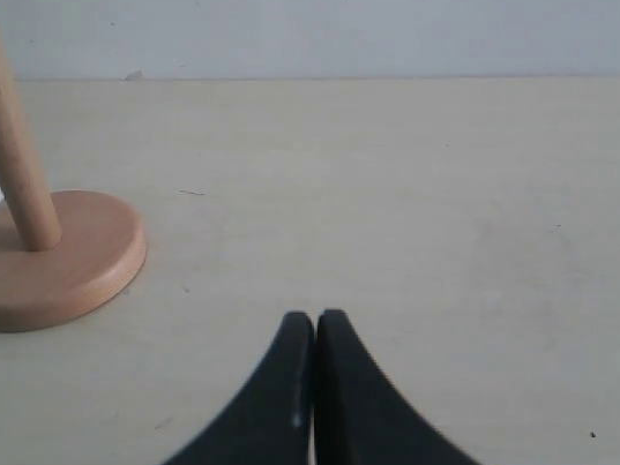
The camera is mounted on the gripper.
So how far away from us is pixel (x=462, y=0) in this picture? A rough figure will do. 0.61 meters.
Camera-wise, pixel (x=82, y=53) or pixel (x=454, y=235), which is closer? Pixel (x=454, y=235).
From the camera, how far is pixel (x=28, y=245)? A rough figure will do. 0.39 meters.
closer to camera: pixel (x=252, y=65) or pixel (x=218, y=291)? Pixel (x=218, y=291).
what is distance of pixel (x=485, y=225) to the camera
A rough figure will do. 0.44 meters.
